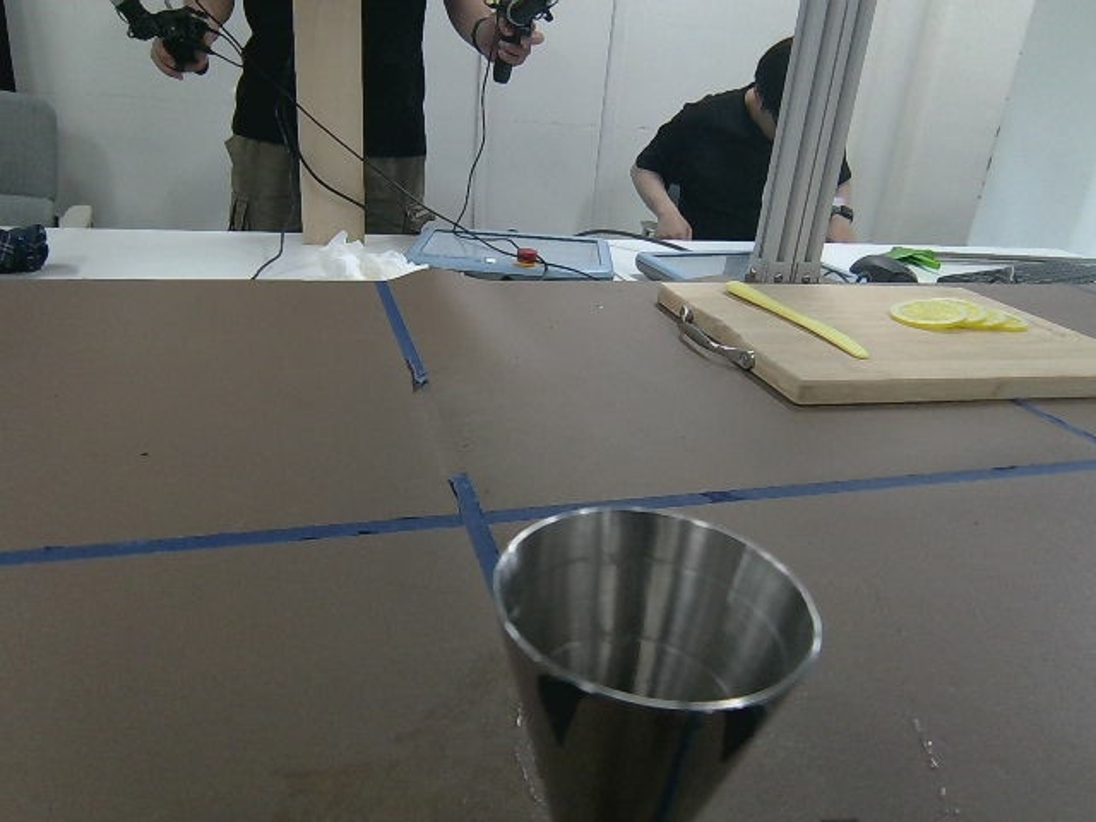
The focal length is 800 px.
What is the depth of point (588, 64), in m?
2.530
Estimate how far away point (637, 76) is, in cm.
259.1
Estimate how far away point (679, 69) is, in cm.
261.8
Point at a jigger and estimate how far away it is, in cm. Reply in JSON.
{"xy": [660, 634], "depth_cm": 14.3}
